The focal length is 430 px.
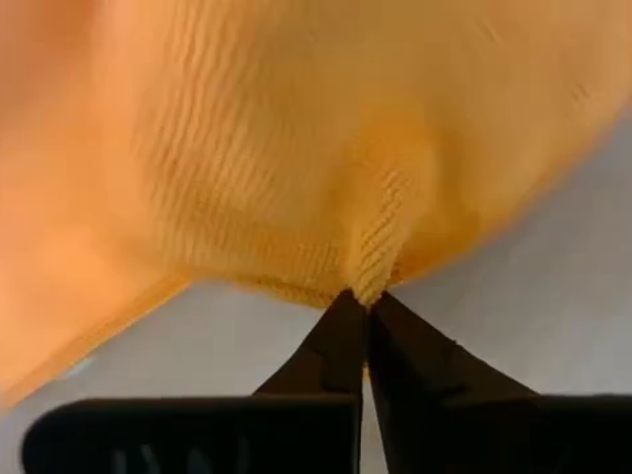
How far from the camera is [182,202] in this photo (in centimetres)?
11.3

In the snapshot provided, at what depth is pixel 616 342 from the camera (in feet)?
0.348

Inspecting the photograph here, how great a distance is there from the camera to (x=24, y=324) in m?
0.132

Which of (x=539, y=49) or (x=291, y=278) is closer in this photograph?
(x=539, y=49)

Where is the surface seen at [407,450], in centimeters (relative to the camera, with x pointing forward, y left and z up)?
(7.0, -1.5, -3.6)

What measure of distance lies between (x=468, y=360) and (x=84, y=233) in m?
0.108

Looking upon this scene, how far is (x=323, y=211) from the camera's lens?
0.111 metres

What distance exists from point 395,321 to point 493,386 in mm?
27

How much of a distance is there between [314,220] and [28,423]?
13.3 centimetres

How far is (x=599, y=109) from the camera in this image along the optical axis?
0.092 m

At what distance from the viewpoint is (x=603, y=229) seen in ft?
0.322

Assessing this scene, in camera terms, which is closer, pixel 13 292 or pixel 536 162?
pixel 536 162

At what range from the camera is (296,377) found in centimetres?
6.4

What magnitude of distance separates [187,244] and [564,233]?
96 millimetres

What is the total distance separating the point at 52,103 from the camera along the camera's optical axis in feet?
0.376

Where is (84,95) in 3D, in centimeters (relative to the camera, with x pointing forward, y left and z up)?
(11.4, 6.1, 3.8)

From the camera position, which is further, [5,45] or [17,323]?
[17,323]
